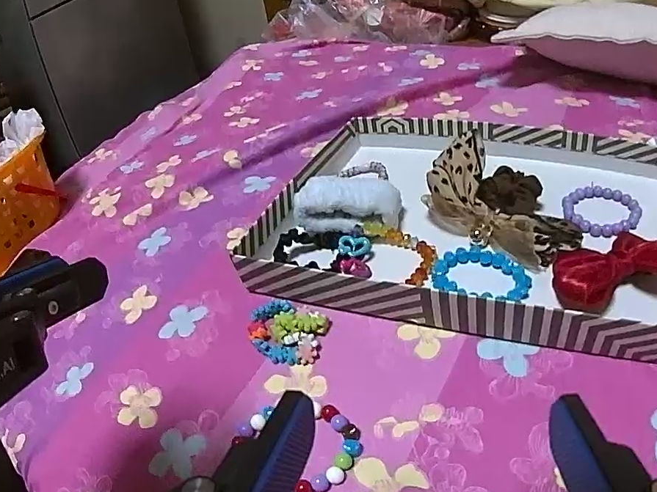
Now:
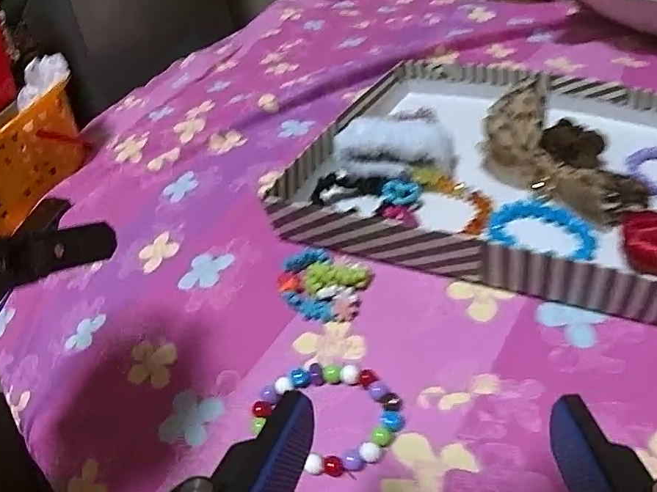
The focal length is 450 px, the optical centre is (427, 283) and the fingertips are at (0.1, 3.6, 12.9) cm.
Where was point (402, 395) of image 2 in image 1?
[360, 425]
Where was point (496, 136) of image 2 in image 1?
[438, 189]
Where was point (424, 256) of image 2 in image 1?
[375, 303]
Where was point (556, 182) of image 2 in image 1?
[492, 230]
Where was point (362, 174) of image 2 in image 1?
[318, 230]
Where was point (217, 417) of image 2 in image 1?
[201, 451]
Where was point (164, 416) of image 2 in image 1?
[153, 453]
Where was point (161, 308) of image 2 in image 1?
[144, 356]
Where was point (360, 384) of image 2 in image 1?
[323, 418]
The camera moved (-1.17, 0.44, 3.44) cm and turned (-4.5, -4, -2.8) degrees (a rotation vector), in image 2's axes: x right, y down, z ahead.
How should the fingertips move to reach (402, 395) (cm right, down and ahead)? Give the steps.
Same point in image 1: (360, 425)
Lens distortion: too large to triangulate
Depth ≈ 21.5 cm
Right of the camera = (x − centre x) × depth / focal length = (402 − 427) × 21.5 / 450 = -1.2 cm
Down from the camera = (y − centre y) × depth / focal length = (395 − 283) × 21.5 / 450 = 5.4 cm
Offset = (right, down, depth) − fingertips = (-1.2, 5.4, 21.5) − (0.1, 3.6, 12.9) = (-1.3, 1.8, 8.6) cm
Would closing now pinch that exact spot? no
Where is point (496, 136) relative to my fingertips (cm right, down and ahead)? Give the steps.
Same point in image 1: (438, 189)
Lens distortion: too large to triangulate
Depth ≈ 29.9 cm
Right of the camera ≈ 4.8 cm
Down from the camera ≈ -10.2 cm
Offset = (right, down, depth) − fingertips = (4.8, -10.2, 29.9) − (0.1, 3.6, 12.9) = (4.7, -13.8, 17.0) cm
Would closing now pinch that exact spot? no
